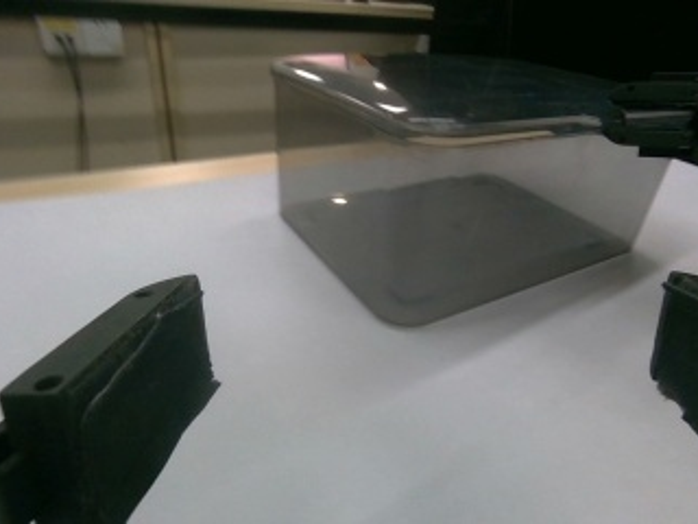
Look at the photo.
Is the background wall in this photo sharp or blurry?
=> blurry
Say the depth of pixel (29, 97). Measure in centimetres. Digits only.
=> 120.4
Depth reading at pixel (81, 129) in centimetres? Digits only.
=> 129.8
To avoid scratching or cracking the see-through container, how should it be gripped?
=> gently, with light force
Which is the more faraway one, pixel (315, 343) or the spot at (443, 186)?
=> pixel (315, 343)
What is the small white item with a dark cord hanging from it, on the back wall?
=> a power outlet
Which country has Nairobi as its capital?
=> Kenya
